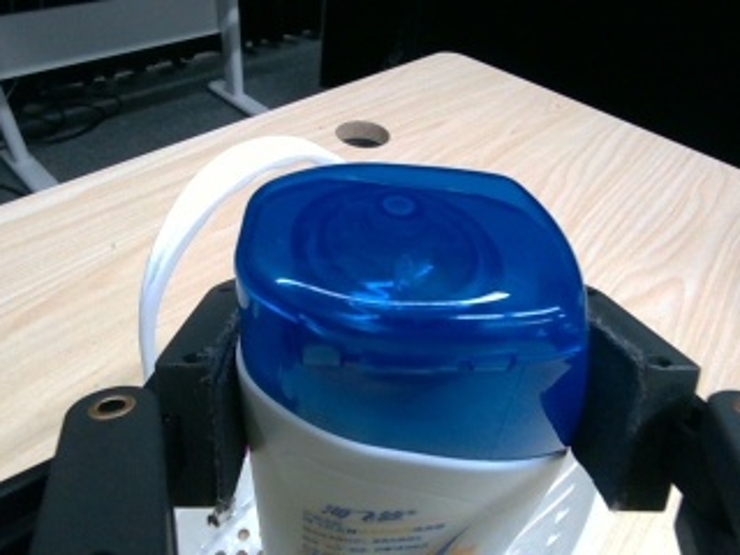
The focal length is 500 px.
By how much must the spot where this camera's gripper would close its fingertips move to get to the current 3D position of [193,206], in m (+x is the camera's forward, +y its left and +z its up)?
(0.007, 0.049, 0.025)

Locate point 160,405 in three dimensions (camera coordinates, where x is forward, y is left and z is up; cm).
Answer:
(7.1, 3.0, -1.8)

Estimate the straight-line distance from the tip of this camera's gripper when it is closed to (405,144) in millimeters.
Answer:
366

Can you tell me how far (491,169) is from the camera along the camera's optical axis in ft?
1.447

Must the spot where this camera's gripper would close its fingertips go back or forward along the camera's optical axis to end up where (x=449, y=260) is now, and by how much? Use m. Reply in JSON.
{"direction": "back", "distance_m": 0.042}

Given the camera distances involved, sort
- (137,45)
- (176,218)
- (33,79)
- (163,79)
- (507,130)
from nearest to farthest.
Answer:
1. (176,218)
2. (507,130)
3. (137,45)
4. (33,79)
5. (163,79)

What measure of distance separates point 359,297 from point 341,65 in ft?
5.780

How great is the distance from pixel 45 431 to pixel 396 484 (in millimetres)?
224

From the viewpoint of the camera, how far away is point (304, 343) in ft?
0.217

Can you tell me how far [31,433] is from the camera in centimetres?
22.7

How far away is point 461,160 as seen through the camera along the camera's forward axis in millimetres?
446

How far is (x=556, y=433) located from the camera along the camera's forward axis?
0.078 m

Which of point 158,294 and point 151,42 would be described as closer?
point 158,294

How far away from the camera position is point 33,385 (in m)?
0.245

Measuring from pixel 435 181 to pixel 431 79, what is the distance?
52.0cm

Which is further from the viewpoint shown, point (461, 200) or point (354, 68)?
point (354, 68)

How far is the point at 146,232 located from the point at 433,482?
0.310 meters

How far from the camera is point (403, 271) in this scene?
0.070 metres

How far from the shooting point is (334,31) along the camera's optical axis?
63.07 inches

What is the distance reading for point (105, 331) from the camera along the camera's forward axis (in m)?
0.273

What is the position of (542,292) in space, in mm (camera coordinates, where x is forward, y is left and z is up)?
(70, -24, -2)

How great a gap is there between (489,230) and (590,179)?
0.418 metres

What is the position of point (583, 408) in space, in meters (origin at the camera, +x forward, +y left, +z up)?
(0.086, -0.036, -0.022)

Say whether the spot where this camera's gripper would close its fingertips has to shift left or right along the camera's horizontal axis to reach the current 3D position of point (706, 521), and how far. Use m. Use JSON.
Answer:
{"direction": "right", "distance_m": 0.039}

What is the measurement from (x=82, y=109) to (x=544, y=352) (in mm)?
2015

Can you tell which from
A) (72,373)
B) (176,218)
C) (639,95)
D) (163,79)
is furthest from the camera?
(163,79)

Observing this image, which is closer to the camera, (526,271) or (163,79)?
(526,271)
